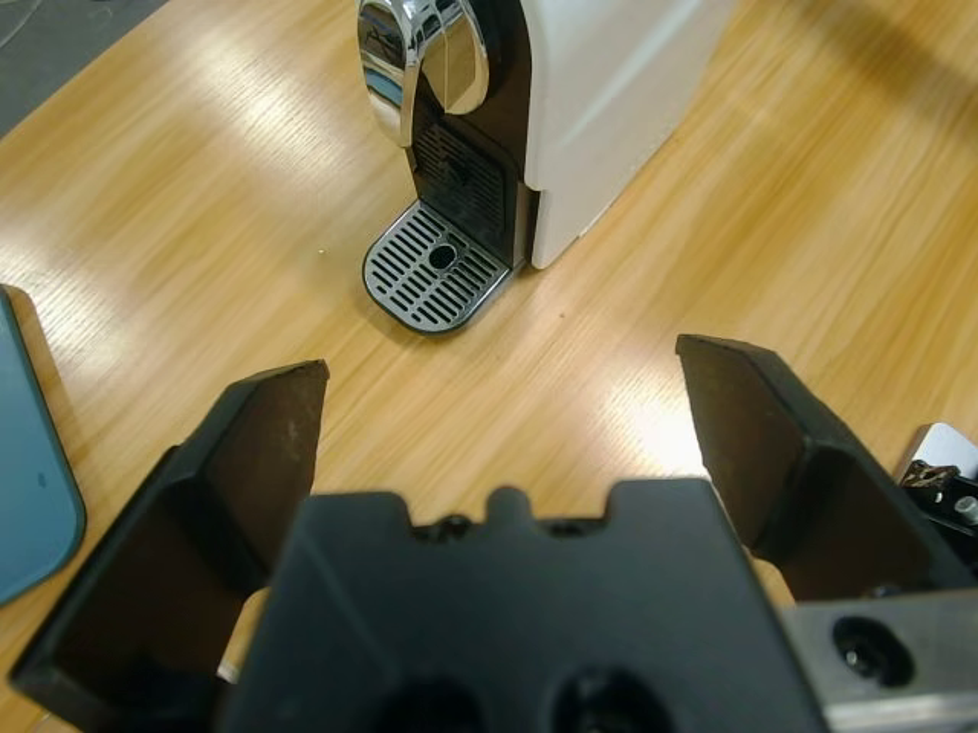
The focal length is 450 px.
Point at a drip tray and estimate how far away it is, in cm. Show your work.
Location: (430, 275)
Edge pixels: (384, 234), (475, 312)
Span in pixels = √((475 - 384)² + (312 - 234)²) = 120 px
Real span ≈ 8.2 cm
Depth = focal length × real span / span in pixels = 450 × 8.2 / 120 = 30.7 cm
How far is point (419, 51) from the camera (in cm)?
15.6
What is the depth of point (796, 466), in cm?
7.5
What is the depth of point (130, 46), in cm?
37.0
